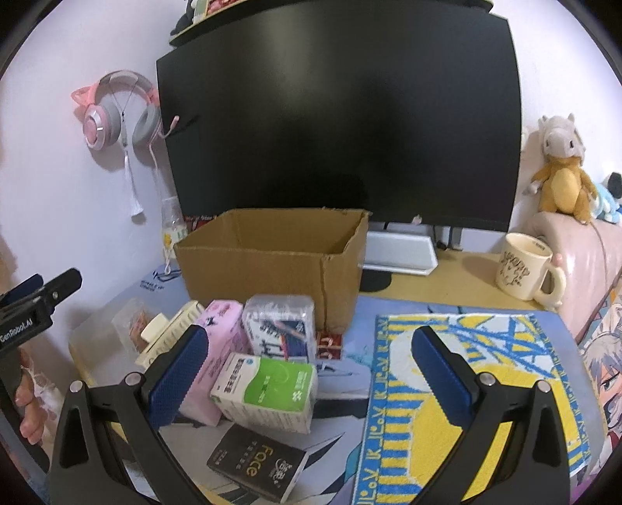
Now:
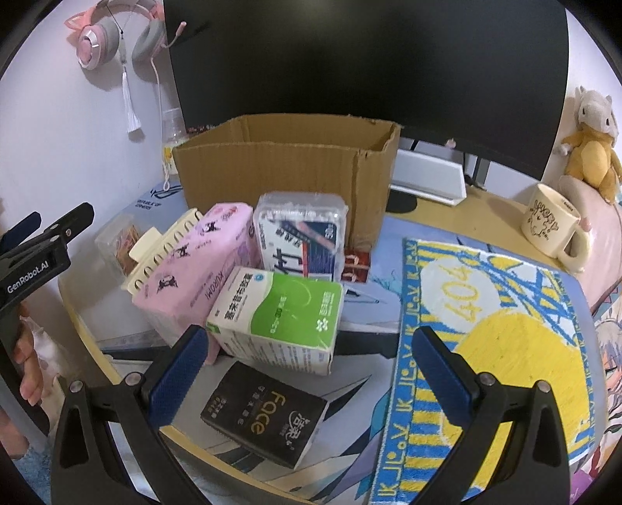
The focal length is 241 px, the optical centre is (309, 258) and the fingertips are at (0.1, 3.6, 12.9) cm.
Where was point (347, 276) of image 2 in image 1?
[324, 355]
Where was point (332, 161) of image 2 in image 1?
[302, 266]
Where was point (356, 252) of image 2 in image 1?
[331, 335]
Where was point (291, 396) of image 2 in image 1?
[277, 448]
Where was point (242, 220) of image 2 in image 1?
[235, 316]
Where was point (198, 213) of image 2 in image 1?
[198, 305]
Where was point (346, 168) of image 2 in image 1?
[314, 270]
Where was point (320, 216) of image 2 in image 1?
[292, 315]
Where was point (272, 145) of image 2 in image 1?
[255, 252]
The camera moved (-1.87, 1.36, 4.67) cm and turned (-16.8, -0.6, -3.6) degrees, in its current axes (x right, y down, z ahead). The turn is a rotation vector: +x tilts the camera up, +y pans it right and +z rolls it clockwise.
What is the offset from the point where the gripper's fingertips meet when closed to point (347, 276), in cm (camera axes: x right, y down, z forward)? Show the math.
Same point in image 1: (324, 355)
Lens distortion: small
With the camera's turn undone = (324, 355) rotated by (16.8, 0.6, 3.6) degrees = (322, 280)
Parallax in x = 322 − 347 = -25 px
Pixels from centre = 322 − 309 = 13 px
Depth = (focal length × move right − pixels from centre × move ahead) ÷ parallax = (241 × (-1.87) − 13 × 4.67) ÷ (-25) = (-450.67 − 60.71) ÷ (-25) = -511.38 ÷ (-25) = 20.5 cm
Right of the camera = (x − centre x) × depth ÷ focal length = (347 − 309) × 20.5 ÷ 241 = 3.2 cm
Down from the camera = (y − centre y) × depth ÷ focal length = (276 − 258) × 20.5 ÷ 241 = 1.5 cm
From the fingertips = (right, down, depth) − fingertips = (3.2, 1.5, 20.5) − (0.1, 3.6, 12.9) = (3.1, -2.1, 7.6) cm
Between the fingers? no
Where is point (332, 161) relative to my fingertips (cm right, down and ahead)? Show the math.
Same point in image 1: (302, 266)
Lens distortion: too large to triangulate
Depth by eye ≈ 16.6 cm
Right of the camera ≈ 1.7 cm
Down from the camera ≈ -7.1 cm
From the fingertips = (right, down, depth) − fingertips = (1.7, -7.1, 16.6) − (0.1, 3.6, 12.9) = (1.6, -10.7, 3.7) cm
Between the fingers? no
